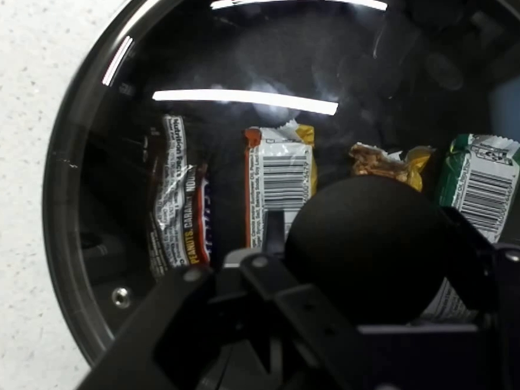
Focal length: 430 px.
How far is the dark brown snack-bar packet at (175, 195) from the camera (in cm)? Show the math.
Physical size ≈ 3.6 cm
Endpoints: (147, 197), (208, 194)
Size in the image = √((208 − 147)² + (197 − 194)²) = 61 px
Depth = focal length × physical size / size in the image = 430 × 3.6 / 61 = 25.4 cm
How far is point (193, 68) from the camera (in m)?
0.251
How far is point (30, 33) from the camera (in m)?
0.252
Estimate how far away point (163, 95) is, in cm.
25.2
